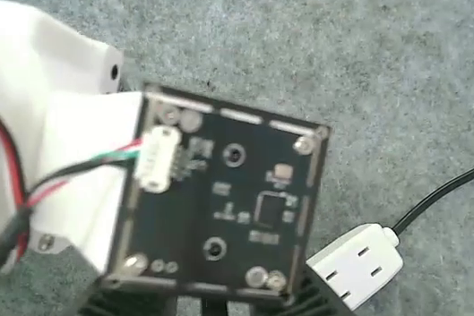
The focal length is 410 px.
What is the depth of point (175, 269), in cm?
8.3
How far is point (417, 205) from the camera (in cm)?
24.1
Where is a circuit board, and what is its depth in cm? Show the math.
Pixel: (221, 188)
Edges: (199, 296), (238, 105)
Span in the image = √((238 - 199)² + (296 - 105)²) = 195 px
Real span ≈ 4.0 cm
Depth = focal length · real span / span in the image = 410 · 4.0 / 195 = 8.4 cm
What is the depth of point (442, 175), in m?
0.24
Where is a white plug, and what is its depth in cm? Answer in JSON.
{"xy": [361, 261], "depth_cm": 21.4}
